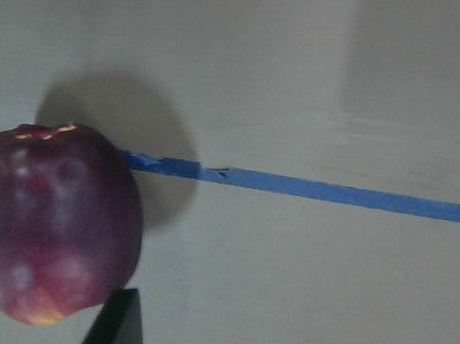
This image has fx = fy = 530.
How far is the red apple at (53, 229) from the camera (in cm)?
22.8
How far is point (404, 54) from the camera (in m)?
0.246
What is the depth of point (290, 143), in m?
0.264
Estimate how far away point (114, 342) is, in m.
0.120
